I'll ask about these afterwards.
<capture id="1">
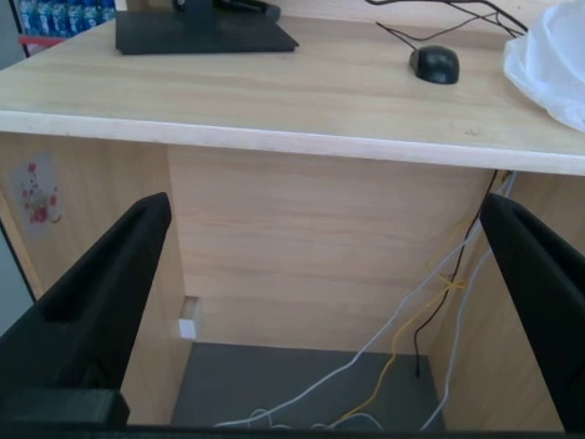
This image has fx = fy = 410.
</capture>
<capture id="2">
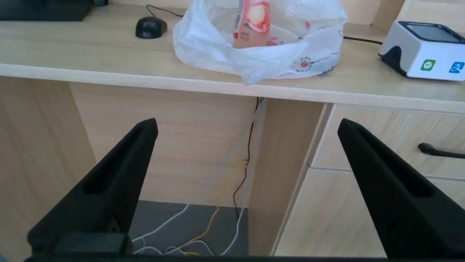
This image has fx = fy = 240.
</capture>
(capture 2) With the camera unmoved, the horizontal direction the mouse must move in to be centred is right.
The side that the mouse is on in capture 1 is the right.
